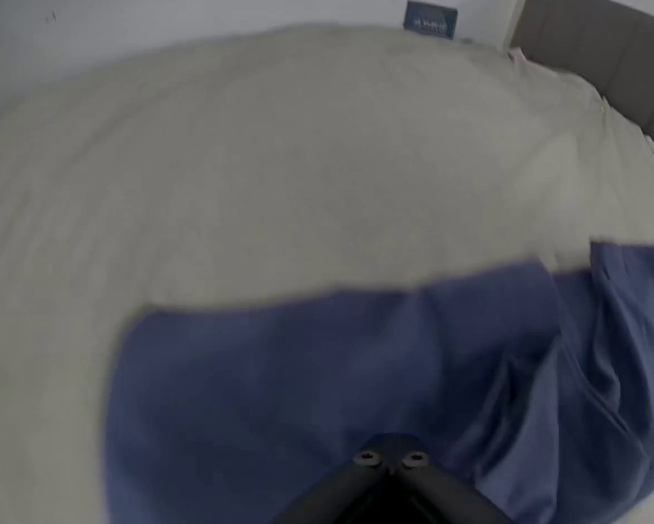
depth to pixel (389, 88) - 36 cm.
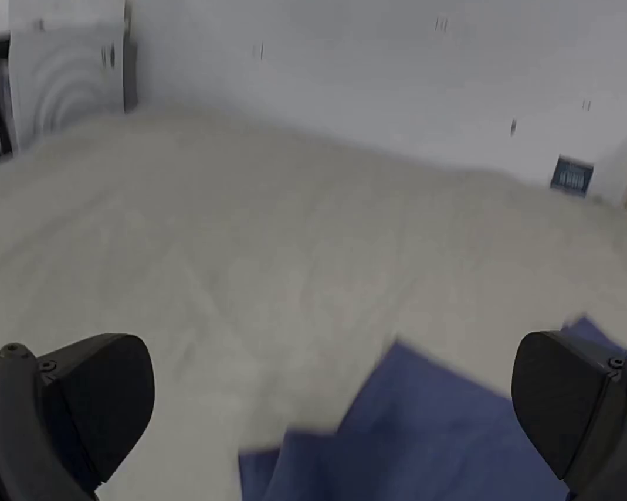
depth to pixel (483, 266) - 60 cm.
